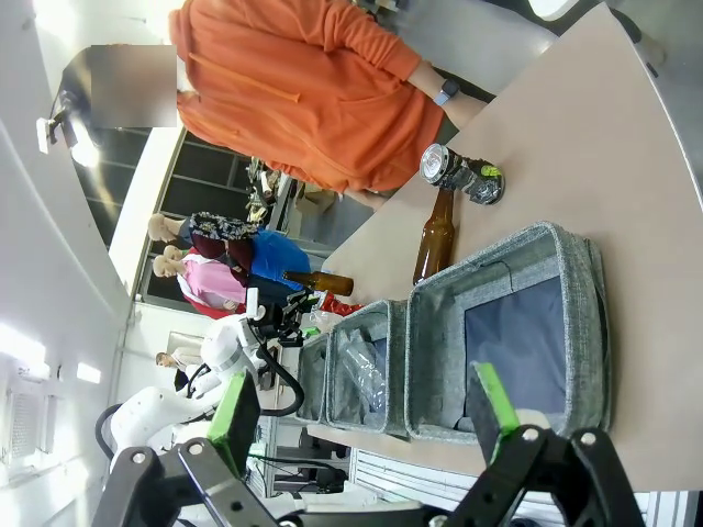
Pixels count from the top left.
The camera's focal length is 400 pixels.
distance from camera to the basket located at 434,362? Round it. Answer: 0.58 m
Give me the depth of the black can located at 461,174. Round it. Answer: 0.53 m
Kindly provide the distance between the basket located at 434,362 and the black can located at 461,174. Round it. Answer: 0.28 m
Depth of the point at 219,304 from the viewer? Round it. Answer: 3.12 m
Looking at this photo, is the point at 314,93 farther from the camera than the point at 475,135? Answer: yes
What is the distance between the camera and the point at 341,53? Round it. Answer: 0.76 m
